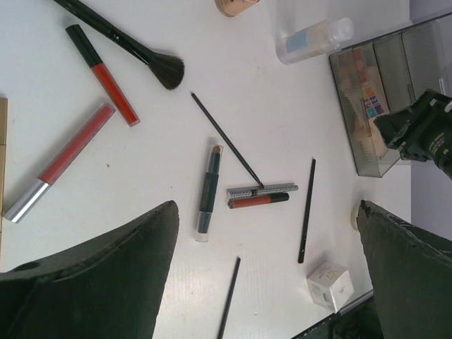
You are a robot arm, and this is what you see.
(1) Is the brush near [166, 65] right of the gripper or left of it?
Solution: left
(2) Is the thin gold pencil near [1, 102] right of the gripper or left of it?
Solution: left
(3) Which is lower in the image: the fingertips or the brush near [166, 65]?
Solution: the fingertips
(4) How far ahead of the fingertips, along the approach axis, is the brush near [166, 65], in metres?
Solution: 0.220
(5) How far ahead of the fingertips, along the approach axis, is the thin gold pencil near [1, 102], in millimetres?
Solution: 125
